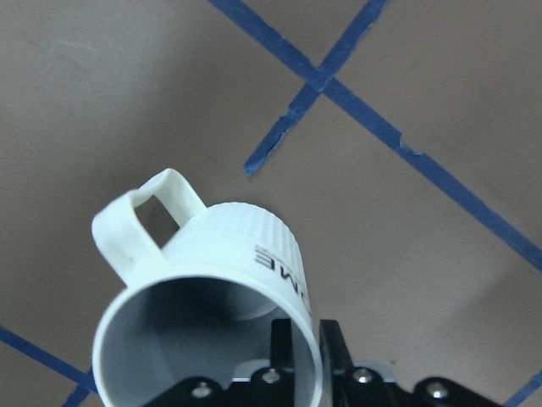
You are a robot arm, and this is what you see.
> Is the cup sitting left or right of the fingertips?
left
> What advance is still needed to bring the fingertips level with the cup (cm)? Roughly is fine. Number only.
7
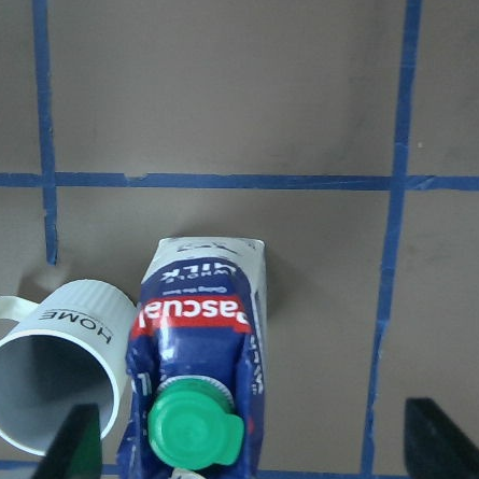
> Is the cup sitting left or right of the fingertips?
left
> What advance is still needed to bring the fingertips level with the cup (cm)? Roughly is fine. Number only.
20
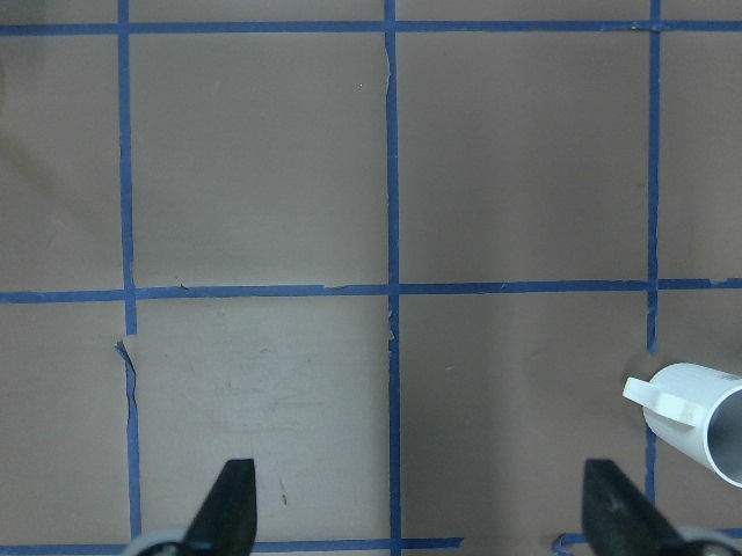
> Is the cup at (691, 402) sitting left or right of the fingertips?
right
> What advance is still needed to bring the fingertips level with the cup at (691, 402) (cm)? Roughly is fine. Number only.
25
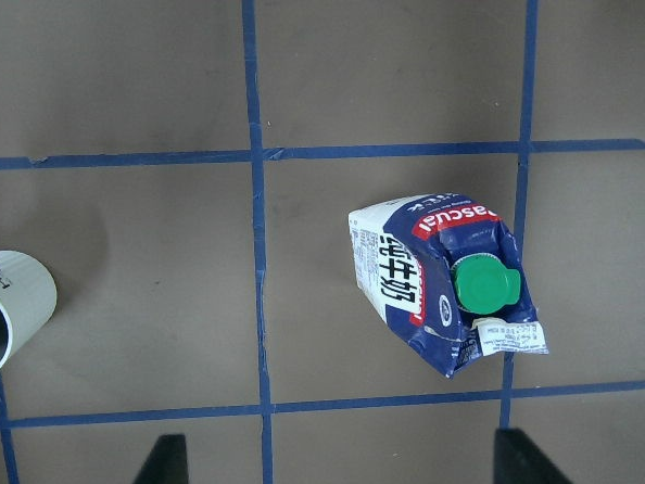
> Is the cup at (7, 306) sitting left or right of the fingertips?
left
> What advance is still needed to bring the fingertips level with the cup at (7, 306) (cm)? Roughly is fine. Number only.
20
